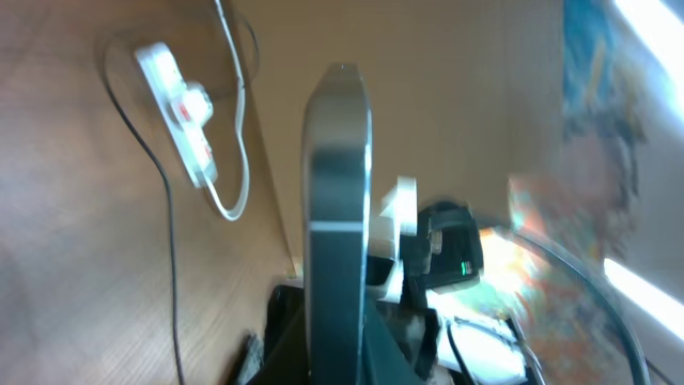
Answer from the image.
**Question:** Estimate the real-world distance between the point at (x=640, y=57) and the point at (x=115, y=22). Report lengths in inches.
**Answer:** approx. 114.9 inches

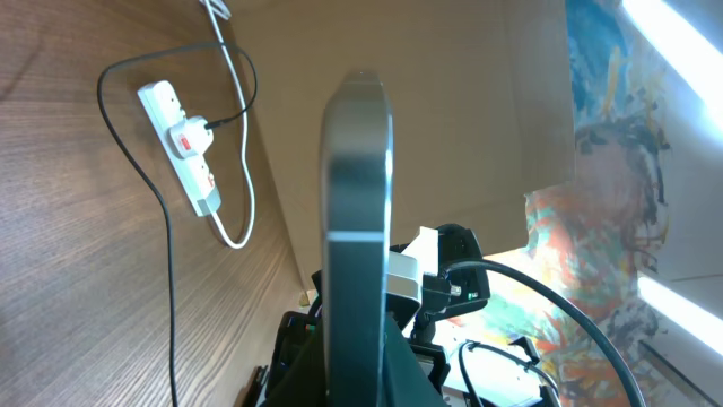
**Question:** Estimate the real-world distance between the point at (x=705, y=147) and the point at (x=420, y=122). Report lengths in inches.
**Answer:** approx. 102.9 inches

